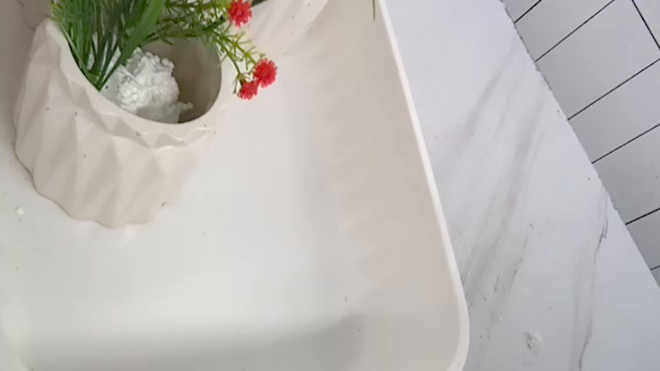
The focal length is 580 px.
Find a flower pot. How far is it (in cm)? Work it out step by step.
Location: (111, 162)
Edge pixels: (18, 99), (206, 147)
Size in pixels = √((206 - 18)² + (147 - 99)²) = 194 px
Actual size ≈ 8.6 cm
Depth = focal length × actual size / size in pixels = 580 × 8.6 / 194 = 25.7 cm
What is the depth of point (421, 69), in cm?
52.5
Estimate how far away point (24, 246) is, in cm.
27.5
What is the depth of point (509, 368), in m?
0.449
